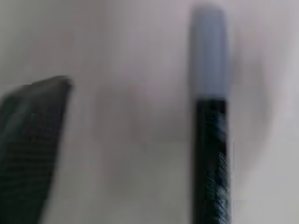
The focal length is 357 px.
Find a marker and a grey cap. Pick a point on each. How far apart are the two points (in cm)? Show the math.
Marker: pixel (209, 161), depth ≈ 10.1 cm
Grey cap: pixel (207, 50), depth ≈ 12.0 cm
Difference in the image plane ≈ 3.3 cm
Depth difference = 12.0 - 10.1 = 1.9 cm
Distance = sqrt(difference in the image plane^2 + depth difference^2) = sqrt(3.3^2 + 1.9^2) = 3.8 cm
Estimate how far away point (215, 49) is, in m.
0.12
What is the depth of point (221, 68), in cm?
11.9
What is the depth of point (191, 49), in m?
0.12
